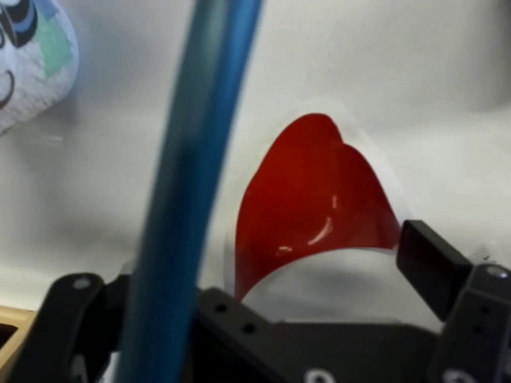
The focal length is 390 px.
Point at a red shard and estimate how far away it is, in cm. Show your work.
Pixel: (307, 202)
Edges: (237, 218), (374, 173)
Size in pixels = sqrt((374 - 237)^2 + (218 - 173)^2) = 144 px
Real size ≈ 7.1 cm
Depth = focal length * real size / size in pixels = 390 * 7.1 / 144 = 19.2 cm
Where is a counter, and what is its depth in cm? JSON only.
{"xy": [462, 155], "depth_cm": 17.9}
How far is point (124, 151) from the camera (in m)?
0.202
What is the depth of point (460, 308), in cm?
9.1
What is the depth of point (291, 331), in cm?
8.7
